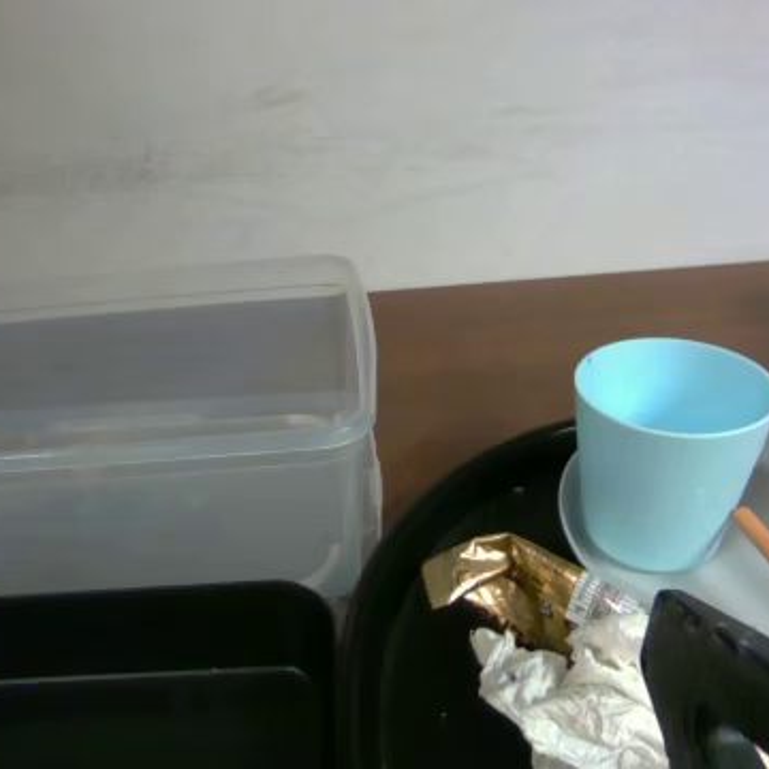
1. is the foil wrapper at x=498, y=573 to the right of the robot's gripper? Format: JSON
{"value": true}
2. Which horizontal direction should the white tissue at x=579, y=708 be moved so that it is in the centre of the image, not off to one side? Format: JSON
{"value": "left"}
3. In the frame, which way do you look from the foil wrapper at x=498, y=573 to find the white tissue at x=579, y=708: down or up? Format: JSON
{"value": "down"}
